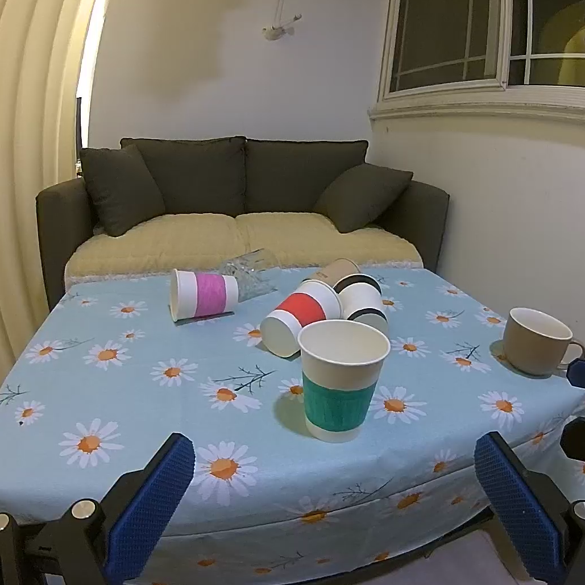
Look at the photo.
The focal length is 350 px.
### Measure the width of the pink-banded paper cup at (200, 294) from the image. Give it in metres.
0.065 m.

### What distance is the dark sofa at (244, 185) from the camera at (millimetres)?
1332 mm.

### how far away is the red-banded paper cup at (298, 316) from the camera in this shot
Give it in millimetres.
400 mm.

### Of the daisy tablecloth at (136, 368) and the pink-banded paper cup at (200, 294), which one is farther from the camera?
The pink-banded paper cup.

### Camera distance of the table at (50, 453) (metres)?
0.225 m.

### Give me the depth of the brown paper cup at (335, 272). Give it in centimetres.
54.1 cm.

